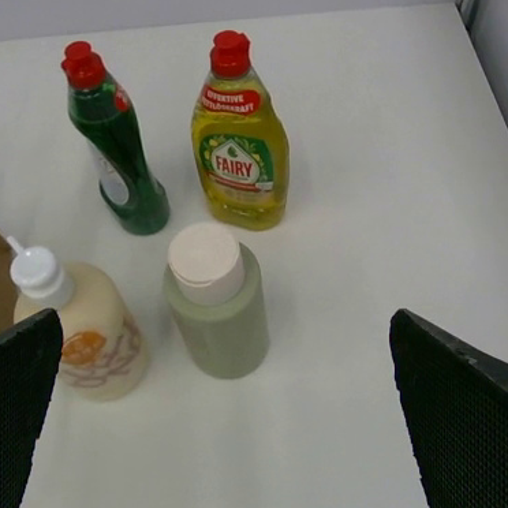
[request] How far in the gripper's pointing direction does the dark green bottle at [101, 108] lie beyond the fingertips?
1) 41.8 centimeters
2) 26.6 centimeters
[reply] 2
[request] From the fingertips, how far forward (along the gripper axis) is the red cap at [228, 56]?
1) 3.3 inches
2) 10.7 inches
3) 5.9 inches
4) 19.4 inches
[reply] 2
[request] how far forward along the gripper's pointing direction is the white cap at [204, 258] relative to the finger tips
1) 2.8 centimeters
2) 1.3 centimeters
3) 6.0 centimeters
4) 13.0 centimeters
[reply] 4
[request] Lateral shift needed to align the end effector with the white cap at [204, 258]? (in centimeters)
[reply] left by 1.6 centimeters
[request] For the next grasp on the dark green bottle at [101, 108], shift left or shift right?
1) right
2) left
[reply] 2
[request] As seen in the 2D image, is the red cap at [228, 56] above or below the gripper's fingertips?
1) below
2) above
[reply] 2
